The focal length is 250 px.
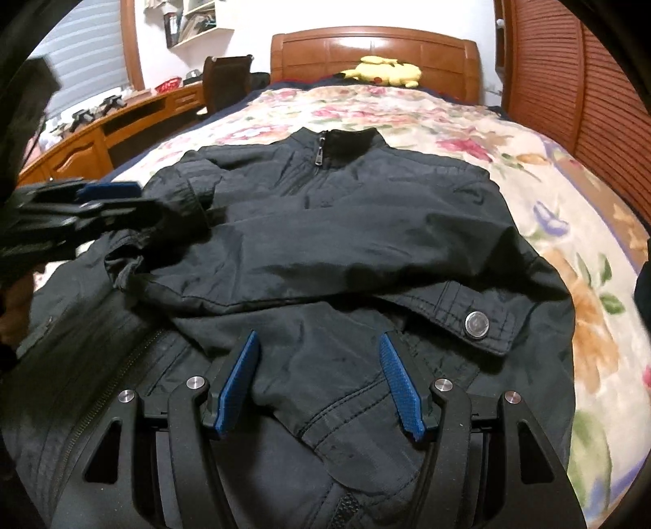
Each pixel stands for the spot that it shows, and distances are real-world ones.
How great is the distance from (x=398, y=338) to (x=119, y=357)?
0.549 feet

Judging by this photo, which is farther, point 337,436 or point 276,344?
point 276,344

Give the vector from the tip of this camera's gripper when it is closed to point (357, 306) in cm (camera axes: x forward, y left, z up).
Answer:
(0.8, -2.1, 1.6)

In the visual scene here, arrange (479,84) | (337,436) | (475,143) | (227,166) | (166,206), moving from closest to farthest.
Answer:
(337,436), (166,206), (227,166), (475,143), (479,84)

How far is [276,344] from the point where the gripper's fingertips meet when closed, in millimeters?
27

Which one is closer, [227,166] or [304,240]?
[304,240]

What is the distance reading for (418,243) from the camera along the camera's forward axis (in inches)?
5.39

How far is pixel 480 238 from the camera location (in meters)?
0.131

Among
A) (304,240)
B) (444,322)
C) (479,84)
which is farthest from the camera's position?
(479,84)

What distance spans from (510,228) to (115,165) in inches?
61.33

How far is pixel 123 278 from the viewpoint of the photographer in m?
0.139

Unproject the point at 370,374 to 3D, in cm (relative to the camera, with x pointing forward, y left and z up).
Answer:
(9.5, -2.2, -4.3)

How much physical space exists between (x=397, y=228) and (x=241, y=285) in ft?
0.313

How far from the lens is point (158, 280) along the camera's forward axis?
0.145m

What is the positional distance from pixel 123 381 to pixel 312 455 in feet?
0.389

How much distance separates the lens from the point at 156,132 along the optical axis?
1.156 meters

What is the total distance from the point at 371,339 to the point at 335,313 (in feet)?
0.076

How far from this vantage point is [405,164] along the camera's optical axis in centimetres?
30.9

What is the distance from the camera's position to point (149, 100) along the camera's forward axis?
3.192 feet

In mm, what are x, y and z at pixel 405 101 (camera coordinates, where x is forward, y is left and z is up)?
(965, -425, 813)

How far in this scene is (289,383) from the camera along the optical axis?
3.59 inches

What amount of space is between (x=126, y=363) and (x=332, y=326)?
132 mm

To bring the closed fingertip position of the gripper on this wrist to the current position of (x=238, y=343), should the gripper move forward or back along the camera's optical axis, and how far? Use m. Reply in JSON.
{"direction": "back", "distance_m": 0.029}

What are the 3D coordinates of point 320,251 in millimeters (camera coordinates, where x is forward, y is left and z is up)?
(137, -2, 10)

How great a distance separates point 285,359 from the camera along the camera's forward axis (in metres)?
0.104

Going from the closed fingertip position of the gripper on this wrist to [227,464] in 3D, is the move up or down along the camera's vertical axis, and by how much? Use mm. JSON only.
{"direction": "down", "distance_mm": 48}

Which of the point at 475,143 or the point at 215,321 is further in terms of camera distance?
the point at 475,143
